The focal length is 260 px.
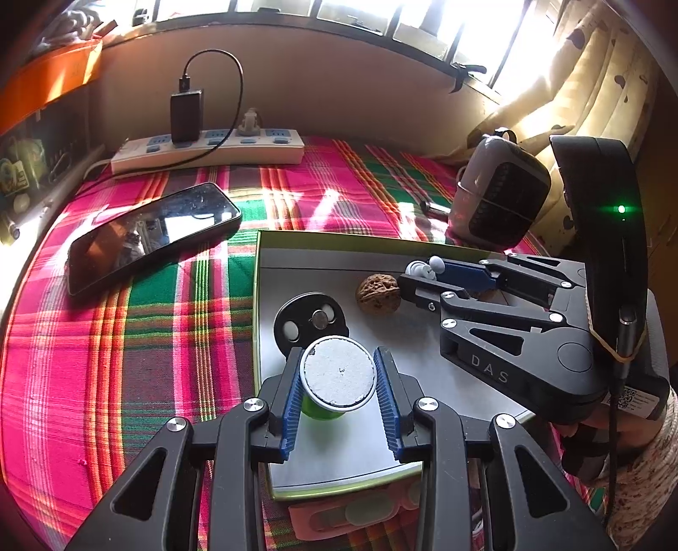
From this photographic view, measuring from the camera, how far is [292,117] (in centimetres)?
38.2

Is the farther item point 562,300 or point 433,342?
point 433,342

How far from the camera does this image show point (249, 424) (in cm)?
6.9

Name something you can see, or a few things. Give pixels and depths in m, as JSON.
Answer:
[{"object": "walnut", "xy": [377, 293], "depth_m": 0.164}, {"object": "shallow green-rimmed tray", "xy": [270, 246], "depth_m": 0.167}, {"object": "black round disc", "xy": [309, 324], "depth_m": 0.139}, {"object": "white cap", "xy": [337, 372], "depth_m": 0.103}, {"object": "white power strip", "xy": [262, 153], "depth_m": 0.276}, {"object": "black phone", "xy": [152, 235], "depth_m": 0.162}]

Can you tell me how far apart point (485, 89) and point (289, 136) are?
472mm

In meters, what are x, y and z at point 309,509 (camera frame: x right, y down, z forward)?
(-0.013, 0.096, 0.082)

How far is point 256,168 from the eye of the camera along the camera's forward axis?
0.894 ft

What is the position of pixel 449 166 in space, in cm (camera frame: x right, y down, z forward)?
(23.8, -26.2, 48.6)

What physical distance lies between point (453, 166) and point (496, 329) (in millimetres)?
510

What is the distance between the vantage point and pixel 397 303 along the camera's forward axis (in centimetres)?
17.0

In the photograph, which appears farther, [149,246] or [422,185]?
[422,185]

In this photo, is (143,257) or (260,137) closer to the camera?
(143,257)

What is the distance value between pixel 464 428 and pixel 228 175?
11.90 inches

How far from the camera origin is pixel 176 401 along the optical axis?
0.112m

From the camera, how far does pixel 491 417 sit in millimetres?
149

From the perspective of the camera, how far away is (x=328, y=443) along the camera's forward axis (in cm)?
11.9

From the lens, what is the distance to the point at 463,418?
71mm

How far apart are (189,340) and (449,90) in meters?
0.587
